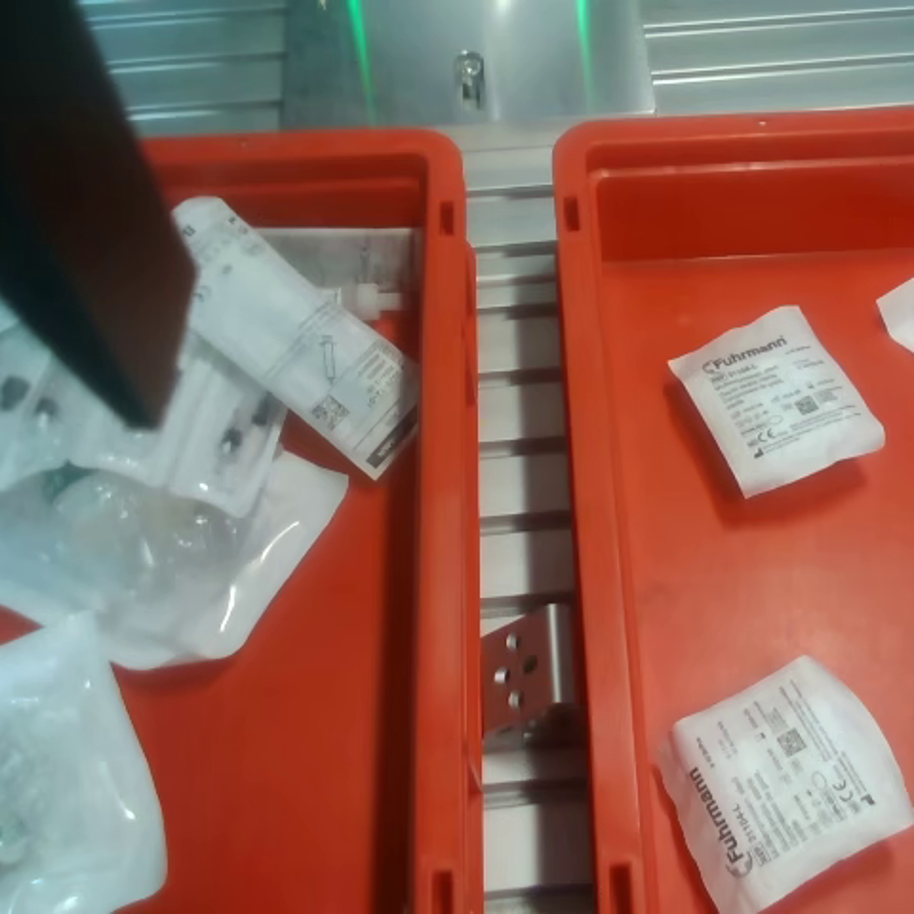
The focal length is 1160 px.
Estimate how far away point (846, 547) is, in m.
0.51
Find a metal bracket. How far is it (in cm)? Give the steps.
Location: (528, 655)
Edge pixels: (524, 615), (531, 741)
Apparent span = √((531 − 524)² + (741 − 615)²) = 126 px
Actual span ≈ 4.9 cm
Distance = focal length × actual span / apparent span = 1160 × 4.9 / 126 = 45.1 cm
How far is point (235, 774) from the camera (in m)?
0.46
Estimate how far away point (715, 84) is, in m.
0.67
